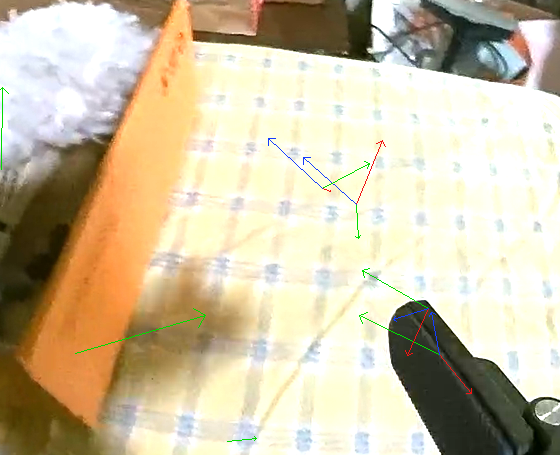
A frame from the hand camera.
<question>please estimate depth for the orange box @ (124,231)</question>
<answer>Looks like 232 mm.</answer>
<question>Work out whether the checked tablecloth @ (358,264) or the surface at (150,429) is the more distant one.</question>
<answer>The checked tablecloth @ (358,264) is further.</answer>
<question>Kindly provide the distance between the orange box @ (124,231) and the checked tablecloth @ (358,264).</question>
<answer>Around 136 mm.</answer>
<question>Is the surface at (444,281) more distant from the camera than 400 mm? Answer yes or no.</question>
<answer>No.</answer>
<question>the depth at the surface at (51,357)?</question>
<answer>Roughly 171 mm.</answer>
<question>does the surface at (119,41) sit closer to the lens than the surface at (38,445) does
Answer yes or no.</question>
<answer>No.</answer>
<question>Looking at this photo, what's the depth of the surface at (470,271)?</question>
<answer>Roughly 298 mm.</answer>
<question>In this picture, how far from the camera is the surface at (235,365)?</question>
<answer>I'd say 260 mm.</answer>
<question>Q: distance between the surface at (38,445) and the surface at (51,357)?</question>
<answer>I get 90 mm.</answer>
